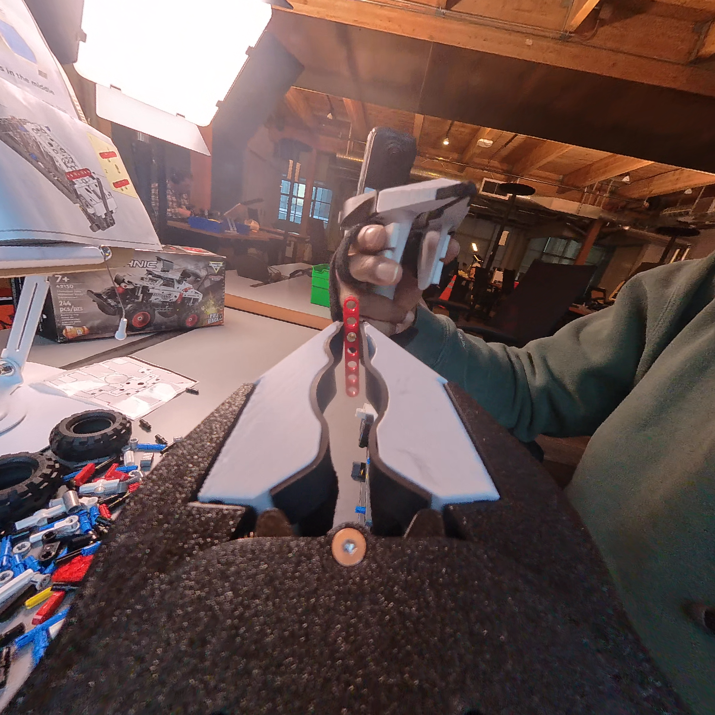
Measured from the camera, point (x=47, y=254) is 24.8 centimeters away.
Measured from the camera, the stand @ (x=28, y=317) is 30.6 centimeters away.
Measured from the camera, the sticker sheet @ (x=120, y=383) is 37.0 centimeters away.
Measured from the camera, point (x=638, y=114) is 311.3 centimeters away.
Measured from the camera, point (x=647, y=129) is 316.0 centimeters away.
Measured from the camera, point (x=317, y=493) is 7.1 centimeters away.
